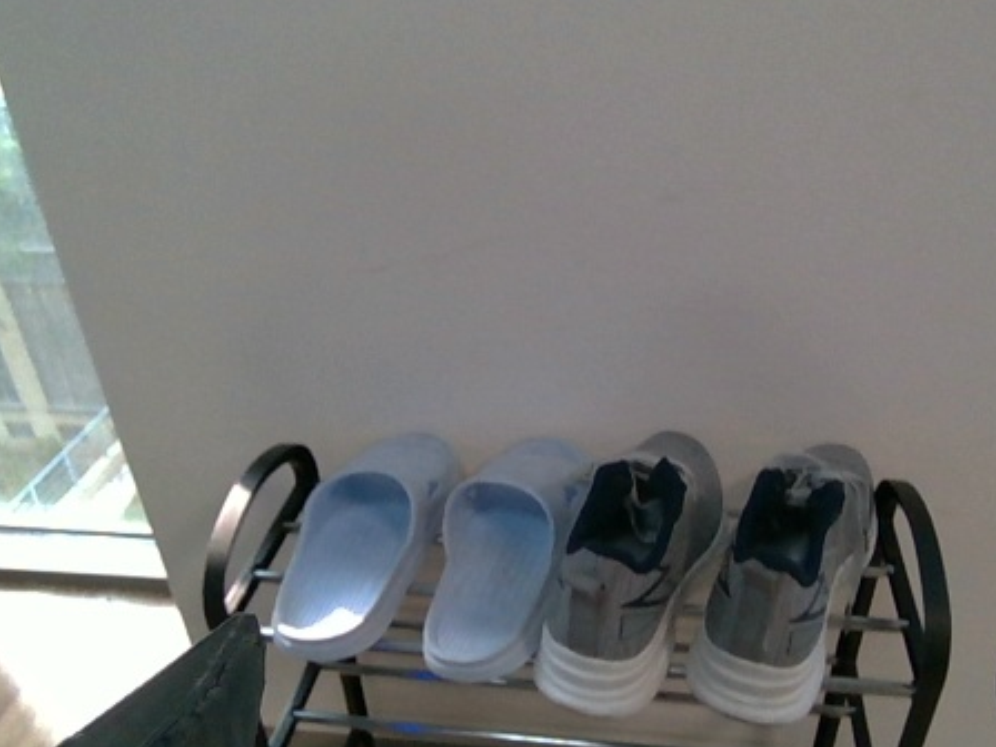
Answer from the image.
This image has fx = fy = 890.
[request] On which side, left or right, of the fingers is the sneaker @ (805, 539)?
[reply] Right!
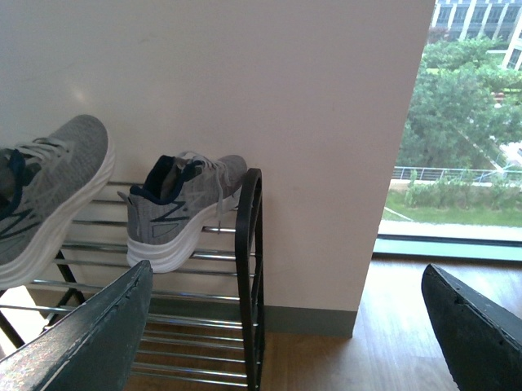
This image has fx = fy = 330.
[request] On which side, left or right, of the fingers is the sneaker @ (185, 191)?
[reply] Left!
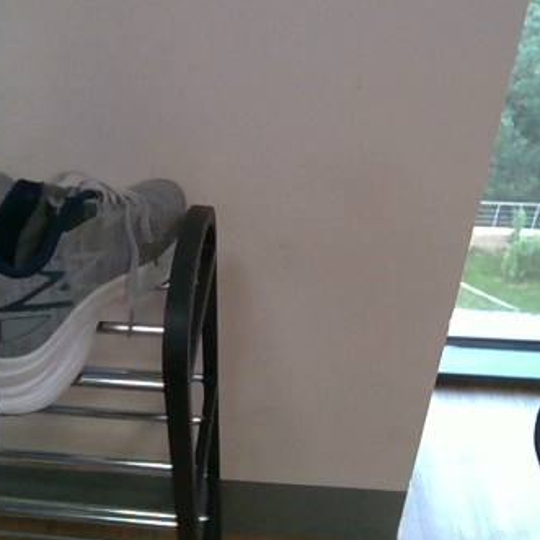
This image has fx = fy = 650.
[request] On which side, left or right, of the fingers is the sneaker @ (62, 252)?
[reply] Left!
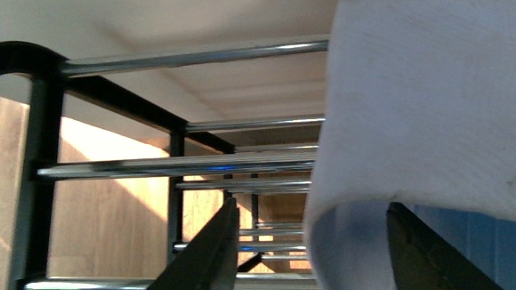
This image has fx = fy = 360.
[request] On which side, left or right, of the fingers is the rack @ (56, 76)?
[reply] Left!
